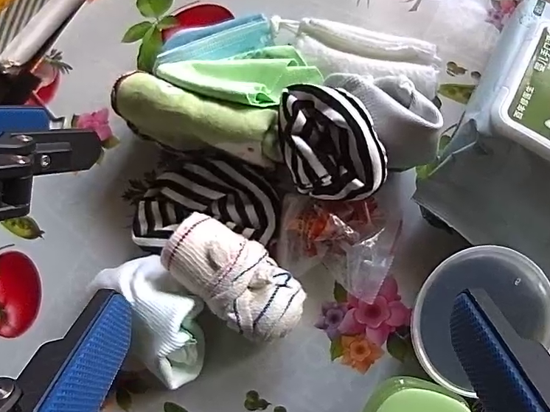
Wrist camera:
Q1. For my lab report, what is the width of the white sock near (233,273)? (Unit: meters) Reply in plain English.
A1. Just about 0.043 m.

Q2. Along its longest axis, how long is the white sock near (233,273)? (Unit: meters) Reply in plain English.
A2. Somewhere around 0.080 m.

